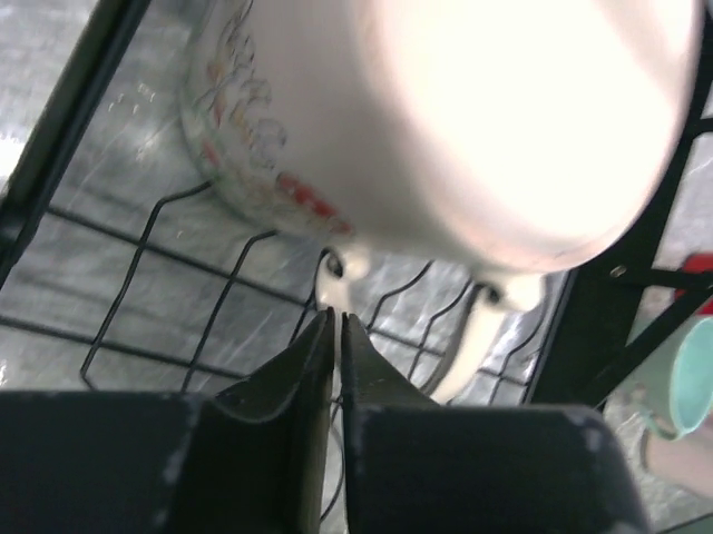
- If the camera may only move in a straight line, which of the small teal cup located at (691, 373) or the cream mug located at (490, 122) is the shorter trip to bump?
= the cream mug
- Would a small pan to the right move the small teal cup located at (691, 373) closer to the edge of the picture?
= no
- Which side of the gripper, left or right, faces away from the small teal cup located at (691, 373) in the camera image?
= left
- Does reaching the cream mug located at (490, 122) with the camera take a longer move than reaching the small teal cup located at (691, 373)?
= no
